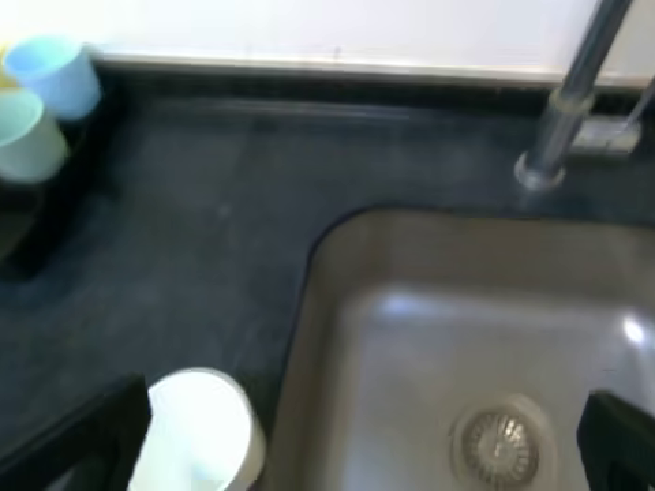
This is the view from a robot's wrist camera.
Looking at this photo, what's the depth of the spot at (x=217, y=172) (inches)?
About 19.6in
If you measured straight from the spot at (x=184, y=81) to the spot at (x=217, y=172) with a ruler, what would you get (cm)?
About 13.1cm
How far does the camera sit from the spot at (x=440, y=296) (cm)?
About 48.9cm
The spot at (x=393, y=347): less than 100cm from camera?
Yes
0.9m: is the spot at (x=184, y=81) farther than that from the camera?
No
